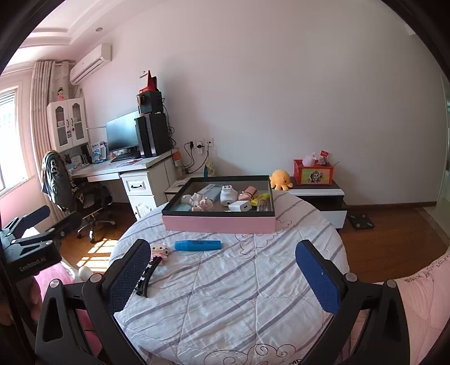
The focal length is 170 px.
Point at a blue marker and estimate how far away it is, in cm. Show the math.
Pixel: (197, 244)
Edge pixels: (173, 245), (221, 245)
Size in the image = 221 − 173 = 48 px
Real size ≈ 10.5 cm
Distance = focal length × real size ÷ size in the image = 170 × 10.5 ÷ 48 = 37.2 cm
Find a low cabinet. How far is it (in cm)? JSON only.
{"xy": [318, 196], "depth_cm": 115.7}
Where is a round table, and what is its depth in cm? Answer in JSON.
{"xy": [225, 294], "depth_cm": 24.9}
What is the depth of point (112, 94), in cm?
153.3
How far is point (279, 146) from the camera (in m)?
1.443
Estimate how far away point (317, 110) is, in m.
1.228
